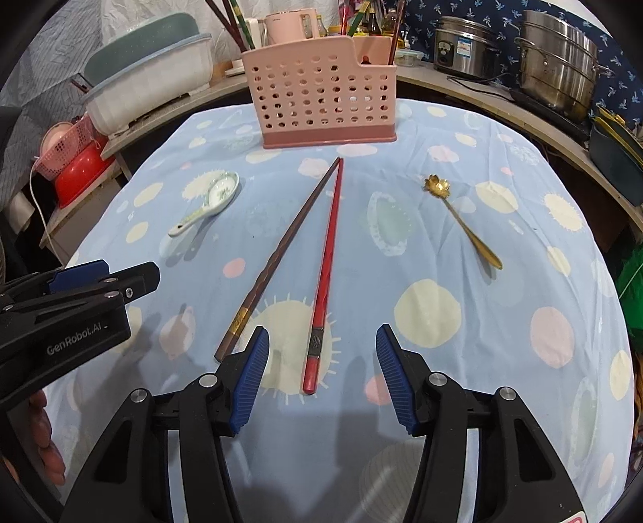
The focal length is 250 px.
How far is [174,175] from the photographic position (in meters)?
0.303

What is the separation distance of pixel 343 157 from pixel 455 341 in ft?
0.744

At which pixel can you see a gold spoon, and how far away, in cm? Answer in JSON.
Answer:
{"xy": [461, 217], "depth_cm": 19.2}

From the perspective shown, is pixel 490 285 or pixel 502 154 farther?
pixel 502 154

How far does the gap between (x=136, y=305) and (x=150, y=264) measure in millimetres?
78

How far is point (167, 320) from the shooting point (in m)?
0.162

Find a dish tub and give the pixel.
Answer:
(148,76)

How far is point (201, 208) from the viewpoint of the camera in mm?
219

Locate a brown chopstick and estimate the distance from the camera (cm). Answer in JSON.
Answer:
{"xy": [277, 257], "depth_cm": 18.5}

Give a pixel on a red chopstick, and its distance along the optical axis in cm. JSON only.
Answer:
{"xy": [326, 277], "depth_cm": 17.1}

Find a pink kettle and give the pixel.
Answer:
(287, 26)

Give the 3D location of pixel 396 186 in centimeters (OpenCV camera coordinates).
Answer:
(7.1, -8.3, 22.7)

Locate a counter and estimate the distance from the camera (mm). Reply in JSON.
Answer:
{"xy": [461, 88], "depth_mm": 468}

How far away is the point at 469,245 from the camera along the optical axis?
0.173 metres

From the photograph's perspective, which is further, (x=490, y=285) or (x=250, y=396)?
(x=490, y=285)

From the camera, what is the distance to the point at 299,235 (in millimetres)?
200

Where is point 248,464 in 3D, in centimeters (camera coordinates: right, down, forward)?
(-4.1, 10.7, 10.2)

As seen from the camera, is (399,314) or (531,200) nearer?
(399,314)

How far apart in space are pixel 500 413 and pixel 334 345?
0.103 m

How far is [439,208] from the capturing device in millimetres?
201

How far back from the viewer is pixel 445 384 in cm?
7.1

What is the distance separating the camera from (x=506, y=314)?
13.8 cm

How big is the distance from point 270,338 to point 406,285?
96 millimetres
